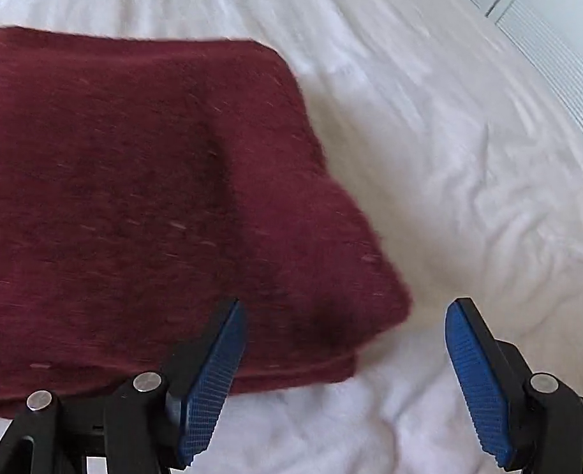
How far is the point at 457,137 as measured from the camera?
0.384m

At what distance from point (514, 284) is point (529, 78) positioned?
500 mm

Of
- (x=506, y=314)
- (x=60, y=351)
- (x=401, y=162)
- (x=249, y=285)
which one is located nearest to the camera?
(x=60, y=351)

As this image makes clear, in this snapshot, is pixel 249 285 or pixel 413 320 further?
pixel 413 320

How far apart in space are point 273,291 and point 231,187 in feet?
0.201

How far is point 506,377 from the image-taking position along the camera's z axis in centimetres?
7.3

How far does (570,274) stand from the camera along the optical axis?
340 millimetres

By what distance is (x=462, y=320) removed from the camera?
99 mm

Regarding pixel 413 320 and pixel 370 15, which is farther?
pixel 370 15

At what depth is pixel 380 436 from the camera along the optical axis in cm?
21.1

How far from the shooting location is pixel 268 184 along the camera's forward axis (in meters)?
0.209

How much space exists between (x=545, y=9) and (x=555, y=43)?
142mm

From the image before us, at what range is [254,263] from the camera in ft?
0.645

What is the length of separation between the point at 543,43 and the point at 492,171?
46.04 inches

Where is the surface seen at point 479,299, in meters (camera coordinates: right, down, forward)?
(0.148, 0.052, 0.285)

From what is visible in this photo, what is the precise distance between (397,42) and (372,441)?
0.463 meters

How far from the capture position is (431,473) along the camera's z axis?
20.7cm

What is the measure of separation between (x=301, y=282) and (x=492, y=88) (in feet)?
1.542

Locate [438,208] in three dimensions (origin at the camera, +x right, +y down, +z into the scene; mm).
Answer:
(125, -23, 320)

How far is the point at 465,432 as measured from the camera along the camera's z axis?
227mm

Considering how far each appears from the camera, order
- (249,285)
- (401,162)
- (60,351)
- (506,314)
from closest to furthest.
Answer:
(60,351) < (249,285) < (506,314) < (401,162)

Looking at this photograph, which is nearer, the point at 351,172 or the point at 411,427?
the point at 411,427

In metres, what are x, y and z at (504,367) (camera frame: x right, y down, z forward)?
(0.047, 0.031, 0.076)
